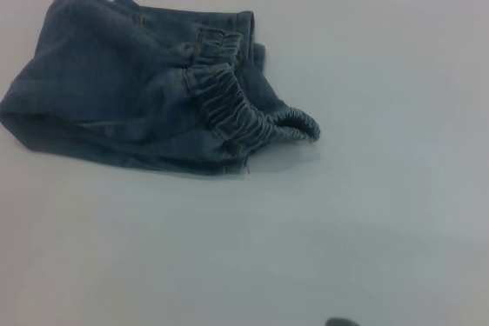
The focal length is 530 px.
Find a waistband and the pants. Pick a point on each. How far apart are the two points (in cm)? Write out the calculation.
Waistband: pixel (240, 117), depth ≈ 46.5 cm
Pants: pixel (114, 96), depth ≈ 51.2 cm
Gap across the image ≈ 12.7 cm
Depth gap = 51.2 − 46.5 = 4.7 cm
Total distance = √(gap across the image² + depth gap²) = √(12.7² + 4.7²) = 13.5 cm
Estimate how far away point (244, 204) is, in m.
0.496
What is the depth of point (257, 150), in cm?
53.0
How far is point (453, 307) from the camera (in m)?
0.444
